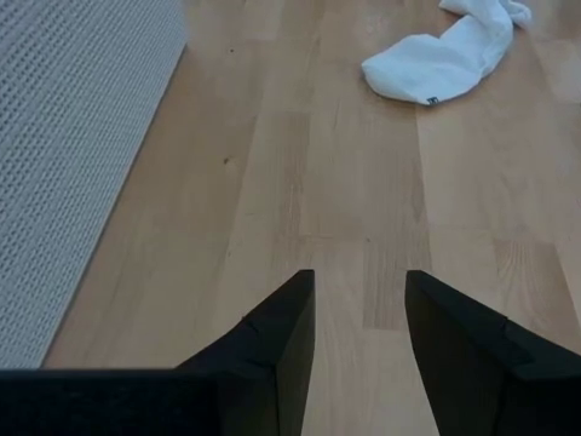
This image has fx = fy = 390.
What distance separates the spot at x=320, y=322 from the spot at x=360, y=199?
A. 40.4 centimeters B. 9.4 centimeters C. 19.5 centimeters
B. 9.4 centimeters

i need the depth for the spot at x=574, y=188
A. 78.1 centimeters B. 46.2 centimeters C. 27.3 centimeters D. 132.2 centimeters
C. 27.3 centimeters

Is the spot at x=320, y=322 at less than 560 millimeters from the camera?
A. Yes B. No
A. Yes

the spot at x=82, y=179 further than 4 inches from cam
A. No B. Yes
B. Yes

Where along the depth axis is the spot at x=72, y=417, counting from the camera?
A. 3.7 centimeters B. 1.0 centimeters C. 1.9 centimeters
A. 3.7 centimeters

